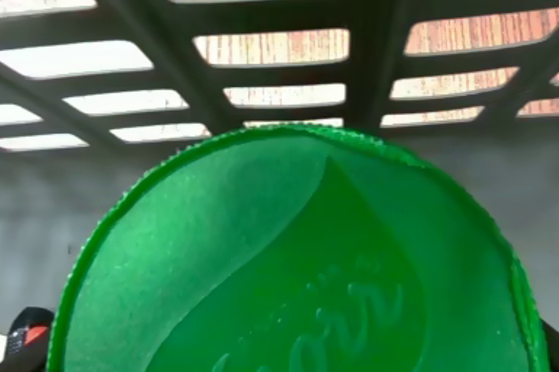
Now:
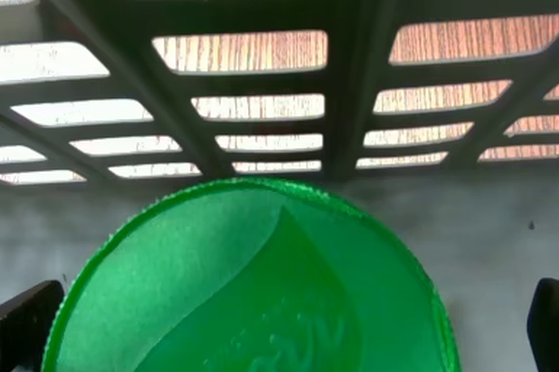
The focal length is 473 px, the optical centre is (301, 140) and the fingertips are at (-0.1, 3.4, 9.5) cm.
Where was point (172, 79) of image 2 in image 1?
[170, 10]
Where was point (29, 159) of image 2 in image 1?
[24, 120]
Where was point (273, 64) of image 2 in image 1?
out of view
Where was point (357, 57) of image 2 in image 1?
out of view
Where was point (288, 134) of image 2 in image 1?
[306, 84]
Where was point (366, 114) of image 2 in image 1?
[396, 56]
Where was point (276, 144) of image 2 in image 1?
[293, 98]
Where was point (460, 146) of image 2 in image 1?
[499, 97]
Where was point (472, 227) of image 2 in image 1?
[508, 192]
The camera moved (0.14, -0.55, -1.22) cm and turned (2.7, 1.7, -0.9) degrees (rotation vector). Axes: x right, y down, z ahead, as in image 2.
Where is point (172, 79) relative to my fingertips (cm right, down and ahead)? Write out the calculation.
In image 1: (170, 10)
Lens distortion: small
Without the rotation = (170, 10) rotated by (-2.7, -1.7, 0.9) degrees = (158, 31)
Shift in y = 31 - 79 = -48 px
Pixels from centre = 31 - 140 = -109 px
Depth = (focal length · move down - pixels from centre · move ahead) / shift = (473 · (-0.55) - (-109) · (-1.22)) / (-48) = (-260.15 - 132.98) / (-48) = -393.13 / (-48) = 8.2 cm
Right of the camera = (x - centre x) · depth / focal length = (172 - 301) · 8.2 / 473 = -2.2 cm
Down from the camera = (y - centre y) · depth / focal length = (79 - 140) · 8.2 / 473 = -1.1 cm
Offset = (right, down, depth) - fingertips = (-2.2, -1.1, 8.2) - (-0.1, 3.4, 9.5) = (-2.1, -4.5, -1.3) cm
Between the fingers? no
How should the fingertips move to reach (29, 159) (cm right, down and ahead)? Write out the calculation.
In image 1: (24, 120)
Lens distortion: small
Without the rotation = (24, 120) rotated by (-2.7, -1.7, 0.9) degrees = (5, 138)
Shift in x = 5 - 29 = -24 px
Pixels from centre = 5 - 301 = -296 px
Depth = (focal length · move right - pixels from centre · move ahead) / shift = (473 · 0.14 - (-296) · (-1.22)) / (-24) = (66.22 - 361.12) / (-24) = -294.9 / (-24) = 12.3 cm
Right of the camera = (x - centre x) · depth / focal length = (29 - 301) · 12.3 / 473 = -7.1 cm
Down from the camera = (y - centre y) · depth / focal length = (159 - 140) · 12.3 / 473 = 0.5 cm
Offset = (right, down, depth) - fingertips = (-7.1, 0.5, 12.3) - (-0.1, 3.4, 9.5) = (-7.0, -2.9, 2.8) cm
Between the fingers? no
